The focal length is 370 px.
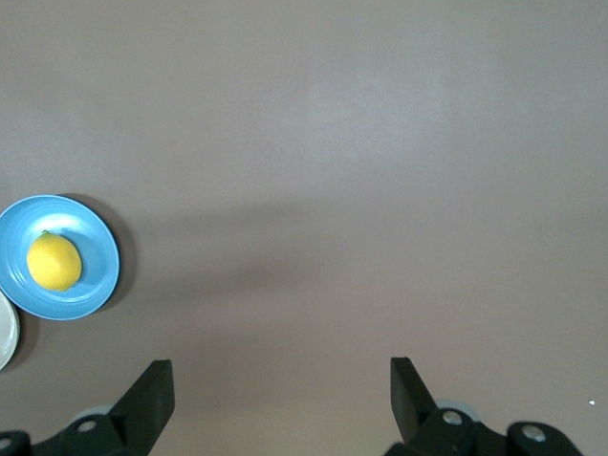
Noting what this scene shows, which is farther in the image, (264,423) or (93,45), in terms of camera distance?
(264,423)

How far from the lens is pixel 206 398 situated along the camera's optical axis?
2.079 ft

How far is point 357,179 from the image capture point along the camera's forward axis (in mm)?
563

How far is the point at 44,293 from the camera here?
586 mm

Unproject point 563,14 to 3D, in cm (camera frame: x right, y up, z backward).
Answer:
(36.7, 30.1, -51.7)

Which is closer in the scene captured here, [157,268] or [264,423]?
[157,268]

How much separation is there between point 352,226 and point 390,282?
0.112 m

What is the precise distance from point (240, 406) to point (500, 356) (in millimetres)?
450

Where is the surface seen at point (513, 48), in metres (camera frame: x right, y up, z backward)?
(0.302, 0.259, -0.525)

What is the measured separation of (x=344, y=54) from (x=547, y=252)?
440 millimetres

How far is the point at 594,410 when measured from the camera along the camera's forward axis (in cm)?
62.9

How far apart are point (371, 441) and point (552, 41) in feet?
2.286

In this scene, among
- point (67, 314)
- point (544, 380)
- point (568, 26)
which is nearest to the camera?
point (568, 26)

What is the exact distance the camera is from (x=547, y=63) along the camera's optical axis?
52.9cm

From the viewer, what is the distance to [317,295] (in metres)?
0.597

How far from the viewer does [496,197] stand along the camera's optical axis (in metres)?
0.565

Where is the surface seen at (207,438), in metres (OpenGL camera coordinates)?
(-0.169, -0.372, -0.648)

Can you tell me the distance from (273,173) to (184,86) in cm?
18.2

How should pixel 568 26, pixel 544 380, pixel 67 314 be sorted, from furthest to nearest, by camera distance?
1. pixel 544 380
2. pixel 67 314
3. pixel 568 26

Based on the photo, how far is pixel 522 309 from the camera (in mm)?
597

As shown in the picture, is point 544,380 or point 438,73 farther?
point 544,380

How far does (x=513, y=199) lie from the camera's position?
1.854 ft

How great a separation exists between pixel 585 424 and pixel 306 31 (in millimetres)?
799
